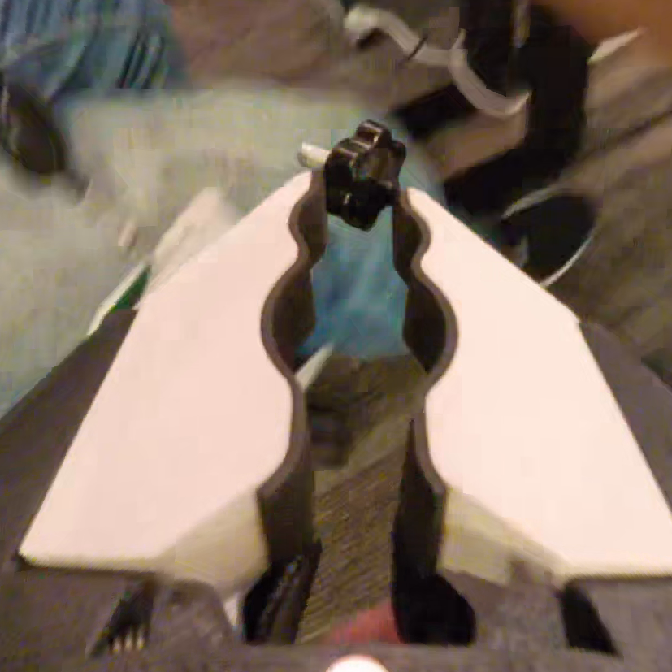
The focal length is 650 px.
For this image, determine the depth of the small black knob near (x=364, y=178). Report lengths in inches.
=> 5.1
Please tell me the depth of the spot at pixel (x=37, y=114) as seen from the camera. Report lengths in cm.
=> 24.5
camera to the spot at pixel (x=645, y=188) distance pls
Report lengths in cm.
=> 94.7
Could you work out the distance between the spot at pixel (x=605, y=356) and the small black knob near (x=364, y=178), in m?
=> 0.063
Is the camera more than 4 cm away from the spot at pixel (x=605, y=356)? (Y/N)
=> Y
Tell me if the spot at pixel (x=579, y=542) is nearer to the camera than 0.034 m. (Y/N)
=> N
